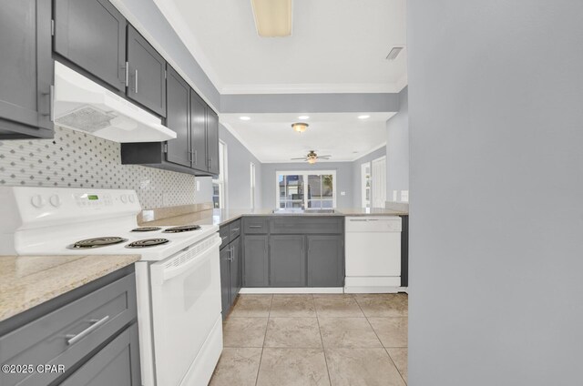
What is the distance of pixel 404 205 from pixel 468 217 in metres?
2.53

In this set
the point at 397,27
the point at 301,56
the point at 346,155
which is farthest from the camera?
the point at 346,155

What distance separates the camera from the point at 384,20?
202cm

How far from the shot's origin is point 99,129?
4.58 ft

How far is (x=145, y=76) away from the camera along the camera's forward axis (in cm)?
163

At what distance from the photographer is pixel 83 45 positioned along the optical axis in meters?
1.14

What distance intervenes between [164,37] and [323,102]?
1928mm

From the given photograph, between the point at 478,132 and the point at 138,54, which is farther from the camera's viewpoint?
the point at 138,54

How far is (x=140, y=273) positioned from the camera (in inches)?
40.1

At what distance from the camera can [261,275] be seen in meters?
2.96

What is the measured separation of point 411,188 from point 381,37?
5.73ft

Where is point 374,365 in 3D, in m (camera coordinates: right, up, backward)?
(0.57, -1.17, -1.76)

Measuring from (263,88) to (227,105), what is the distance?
1.64 feet

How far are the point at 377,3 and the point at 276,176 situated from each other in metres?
8.36

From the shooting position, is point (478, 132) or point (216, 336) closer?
point (478, 132)

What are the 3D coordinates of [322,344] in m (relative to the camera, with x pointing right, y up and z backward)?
(0.24, -1.17, -1.99)

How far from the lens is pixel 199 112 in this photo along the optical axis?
2.52 m

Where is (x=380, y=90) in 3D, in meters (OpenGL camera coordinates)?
(1.11, 1.28, -3.24)

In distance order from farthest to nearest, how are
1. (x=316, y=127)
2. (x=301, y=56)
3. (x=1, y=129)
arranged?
(x=316, y=127) → (x=301, y=56) → (x=1, y=129)

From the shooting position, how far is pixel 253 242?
2938 millimetres

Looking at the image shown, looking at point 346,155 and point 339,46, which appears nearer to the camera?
point 339,46

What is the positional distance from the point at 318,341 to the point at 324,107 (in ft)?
8.41

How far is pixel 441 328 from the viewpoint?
898mm
